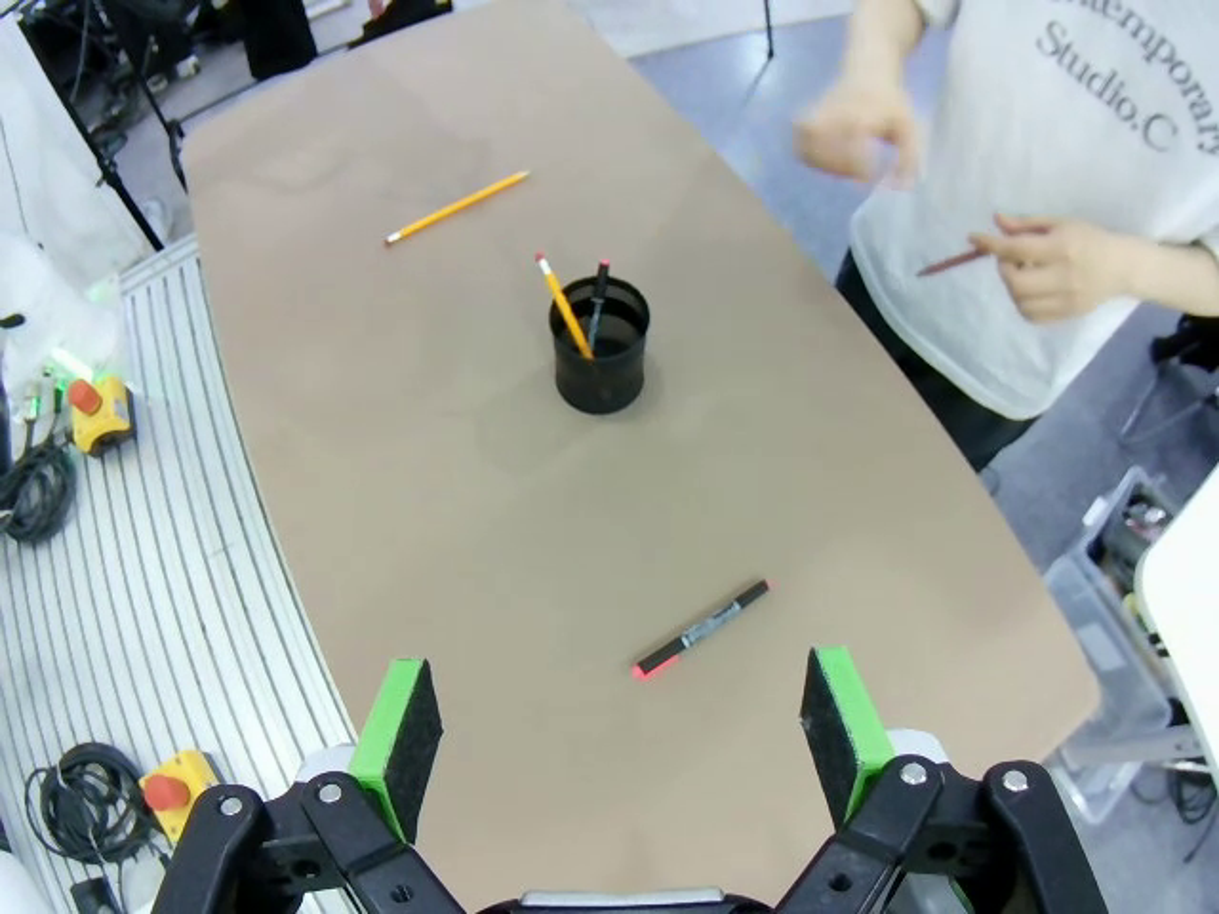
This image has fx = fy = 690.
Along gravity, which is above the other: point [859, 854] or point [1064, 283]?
point [859, 854]

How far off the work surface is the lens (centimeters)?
56.3

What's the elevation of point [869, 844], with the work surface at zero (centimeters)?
47.1

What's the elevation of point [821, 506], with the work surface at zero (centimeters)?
0.0

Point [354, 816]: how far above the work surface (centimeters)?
45.9

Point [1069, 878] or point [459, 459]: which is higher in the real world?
point [1069, 878]

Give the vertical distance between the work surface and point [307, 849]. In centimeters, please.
46.0

